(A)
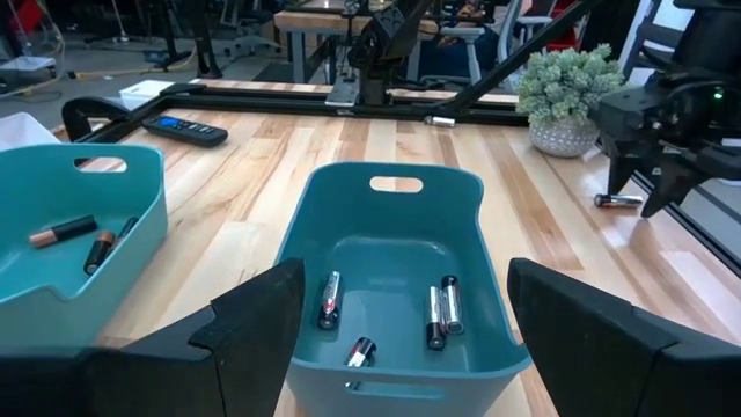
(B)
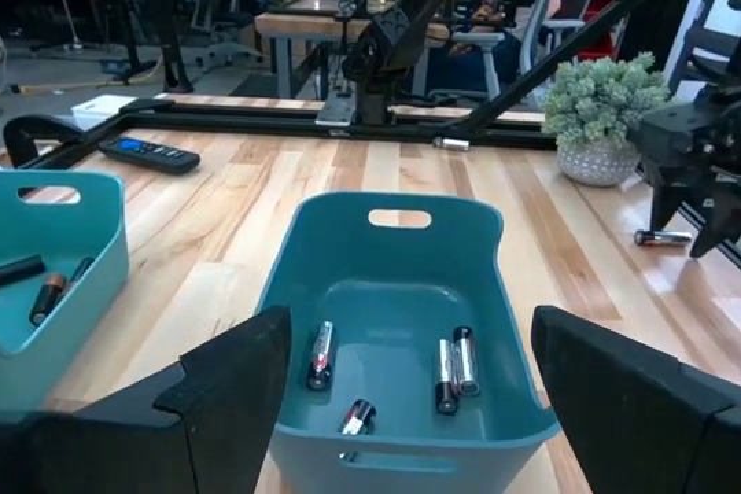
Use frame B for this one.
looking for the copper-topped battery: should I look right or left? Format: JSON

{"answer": "left"}

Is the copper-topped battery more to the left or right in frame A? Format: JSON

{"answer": "left"}

